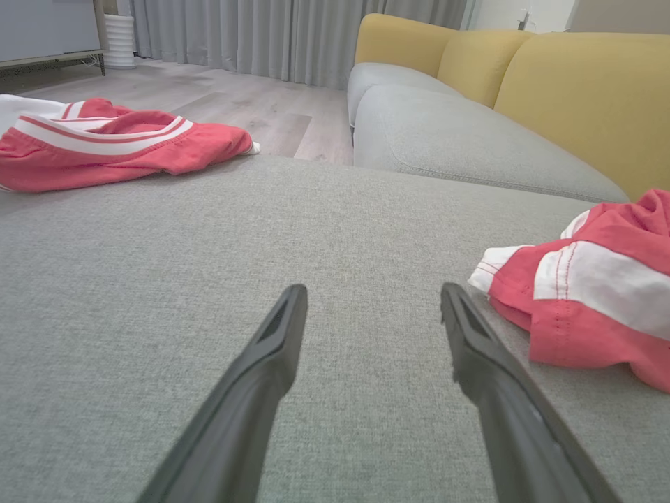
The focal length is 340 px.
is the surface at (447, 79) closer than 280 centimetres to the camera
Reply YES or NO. YES
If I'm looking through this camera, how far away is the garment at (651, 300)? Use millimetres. Around 170 millimetres
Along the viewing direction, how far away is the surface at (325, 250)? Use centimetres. Around 25.3 centimetres
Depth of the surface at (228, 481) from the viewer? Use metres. Around 0.056 metres
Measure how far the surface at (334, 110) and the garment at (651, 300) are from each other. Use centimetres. Around 263.8 centimetres
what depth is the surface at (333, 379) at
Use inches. Around 6.7 inches
